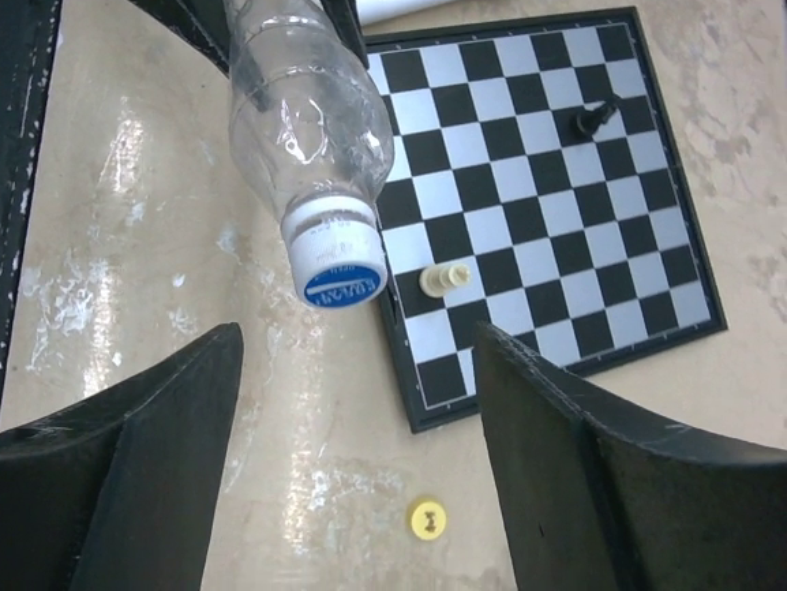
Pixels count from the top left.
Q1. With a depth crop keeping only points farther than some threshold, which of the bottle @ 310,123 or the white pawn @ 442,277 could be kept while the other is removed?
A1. the white pawn

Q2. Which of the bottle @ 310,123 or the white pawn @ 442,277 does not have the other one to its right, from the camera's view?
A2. the white pawn

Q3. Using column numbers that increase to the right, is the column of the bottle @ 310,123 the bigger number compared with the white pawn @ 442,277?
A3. no

